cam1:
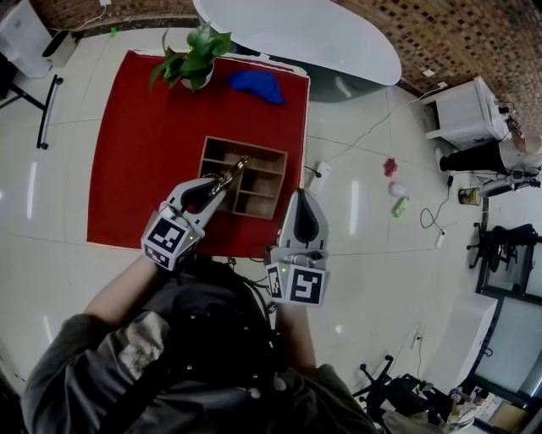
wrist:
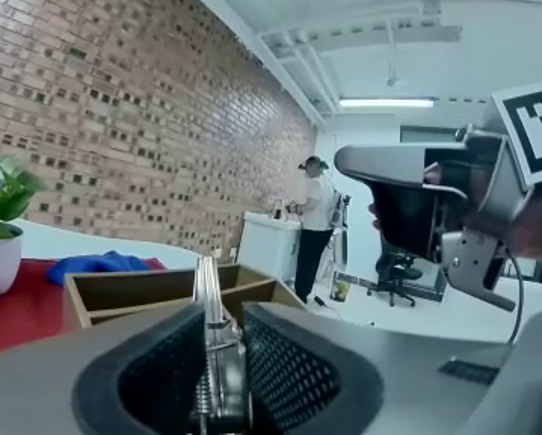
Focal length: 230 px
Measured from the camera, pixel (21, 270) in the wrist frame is 24 centimeters away.
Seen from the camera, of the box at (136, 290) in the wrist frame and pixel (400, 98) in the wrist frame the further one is pixel (400, 98) in the wrist frame.
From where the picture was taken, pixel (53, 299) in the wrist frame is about 23 centimeters away.
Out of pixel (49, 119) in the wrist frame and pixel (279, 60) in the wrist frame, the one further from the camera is pixel (279, 60) in the wrist frame.
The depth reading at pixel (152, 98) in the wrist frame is 129 centimeters.
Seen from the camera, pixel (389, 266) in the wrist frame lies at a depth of 340 centimeters.
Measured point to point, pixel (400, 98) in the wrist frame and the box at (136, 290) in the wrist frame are 375 centimeters apart.
